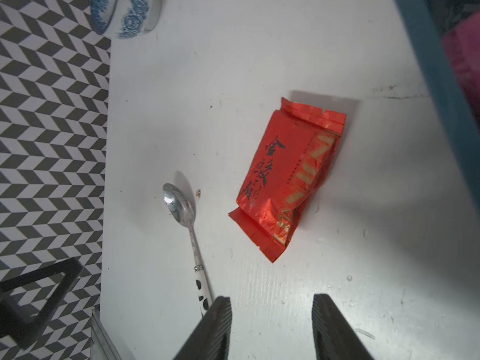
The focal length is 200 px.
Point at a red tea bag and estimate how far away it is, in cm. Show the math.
Position in the image: (299, 144)
Endpoints: (256, 243), (315, 106)
Size in pixels = √((315 - 256)² + (243 - 106)²) = 149 px
Actual size ≈ 9.3 cm
Depth = focal length × actual size / size in pixels = 200 × 9.3 / 149 = 12.5 cm
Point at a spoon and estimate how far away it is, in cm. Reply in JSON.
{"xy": [177, 203], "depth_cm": 24.1}
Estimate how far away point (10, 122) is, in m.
0.372
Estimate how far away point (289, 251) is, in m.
0.156
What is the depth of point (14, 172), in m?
0.387
